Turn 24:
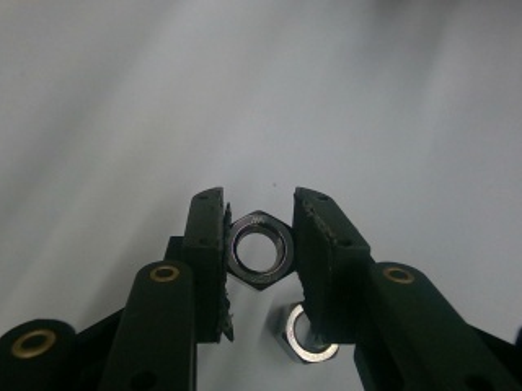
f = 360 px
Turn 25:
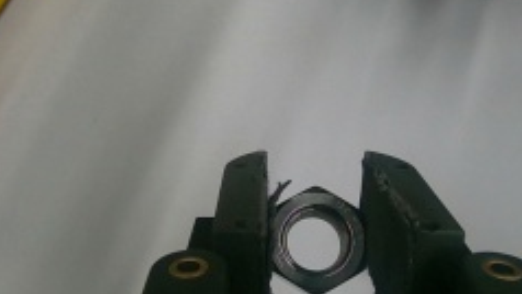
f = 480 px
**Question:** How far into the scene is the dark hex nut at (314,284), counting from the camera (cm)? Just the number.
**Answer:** 8.5

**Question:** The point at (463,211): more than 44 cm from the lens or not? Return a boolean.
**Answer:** False

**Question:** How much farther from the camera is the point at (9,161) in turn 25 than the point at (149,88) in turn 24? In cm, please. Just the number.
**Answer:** 7.9

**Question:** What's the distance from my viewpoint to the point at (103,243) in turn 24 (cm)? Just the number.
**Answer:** 13.5

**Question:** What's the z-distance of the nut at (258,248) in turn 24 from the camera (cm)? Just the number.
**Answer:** 14.2

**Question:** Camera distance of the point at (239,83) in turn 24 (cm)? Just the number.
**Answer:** 17.5

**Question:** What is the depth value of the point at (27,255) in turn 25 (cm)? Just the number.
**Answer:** 22.4

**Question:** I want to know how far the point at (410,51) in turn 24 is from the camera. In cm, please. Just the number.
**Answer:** 20.5

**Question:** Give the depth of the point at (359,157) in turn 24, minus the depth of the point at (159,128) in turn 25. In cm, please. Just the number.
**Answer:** -7.8

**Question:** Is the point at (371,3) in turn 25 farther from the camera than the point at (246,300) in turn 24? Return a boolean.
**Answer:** True

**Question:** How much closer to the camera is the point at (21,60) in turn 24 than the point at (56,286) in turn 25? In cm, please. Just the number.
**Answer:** 6.4

